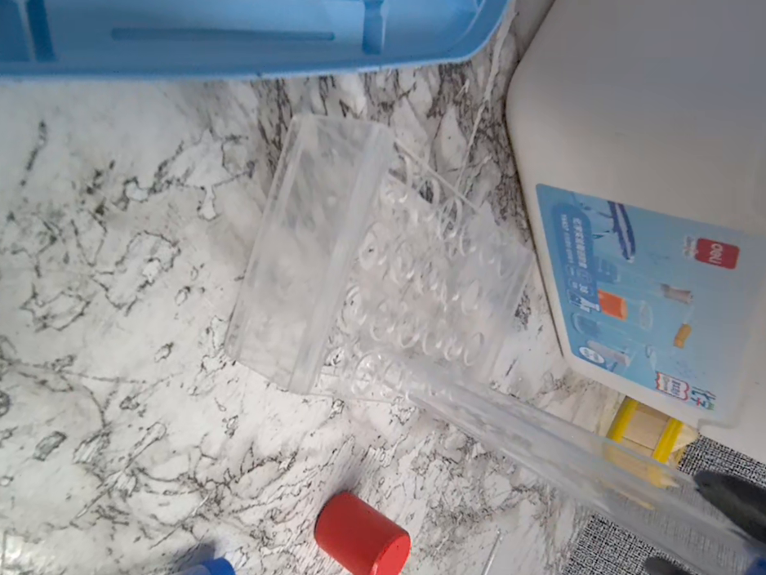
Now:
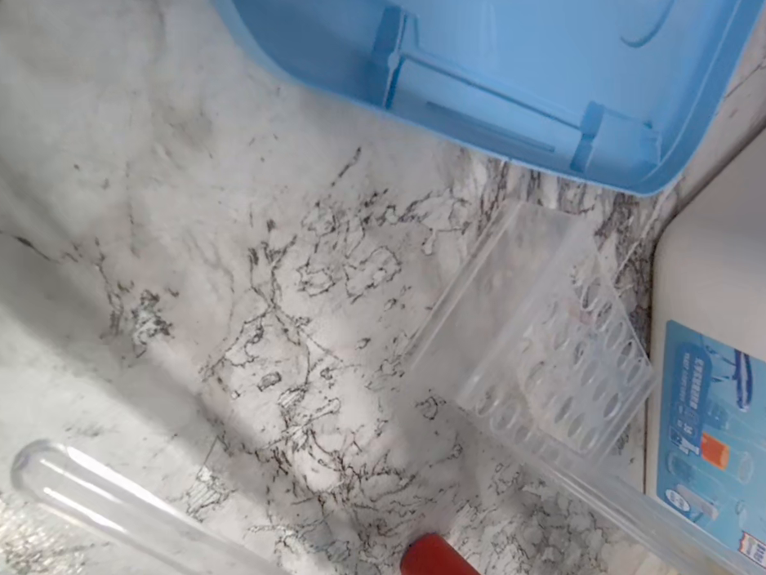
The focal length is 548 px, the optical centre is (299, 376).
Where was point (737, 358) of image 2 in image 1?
[613, 209]
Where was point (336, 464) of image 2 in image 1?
[189, 486]
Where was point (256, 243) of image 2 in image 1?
out of view
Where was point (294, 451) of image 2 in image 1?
[125, 498]
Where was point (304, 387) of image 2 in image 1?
[104, 431]
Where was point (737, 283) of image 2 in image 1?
[595, 129]
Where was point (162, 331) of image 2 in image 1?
out of view
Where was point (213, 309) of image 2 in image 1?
out of view
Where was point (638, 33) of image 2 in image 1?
out of view
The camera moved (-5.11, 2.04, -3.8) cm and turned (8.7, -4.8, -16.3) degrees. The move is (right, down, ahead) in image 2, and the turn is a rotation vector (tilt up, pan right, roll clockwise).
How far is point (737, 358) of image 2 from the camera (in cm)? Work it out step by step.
Match in image 1: (613, 209)
Lens distortion: small, but non-square pixels can throw off triangulation
Estimated depth ~ 28.0 cm
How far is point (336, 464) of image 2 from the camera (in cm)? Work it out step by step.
Match in image 1: (189, 486)
Lens distortion: small
Without the rotation = (189, 486) rotated by (-8.7, 4.8, 16.3) degrees = (193, 542)
Disparity in x = 193 - 336 = -143 px
Pixels from centre = 193 - 299 = -106 px
Depth = (focal length * move right - pixels from centre * move ahead) / disparity = (548 * (-5.11) - (-106) * (-3.8)) / (-143) = (-2800.28 - 402.8) / (-143) = -3203.08 / (-143) = 22.4 cm
